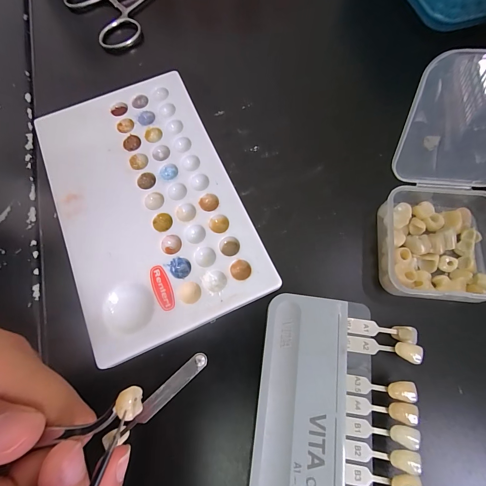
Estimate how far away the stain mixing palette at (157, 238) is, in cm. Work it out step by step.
Endpoints: (86, 100), (192, 330)
Actual span ≈ 14.1 cm
Span in pixels = √((192 − 86)² + (330 − 100)²) = 253 px
Focal length ≈ 280 px
Depth = focal length × actual span ÷ span in pixels = 280 × 14.1 ÷ 253 = 15.6 cm
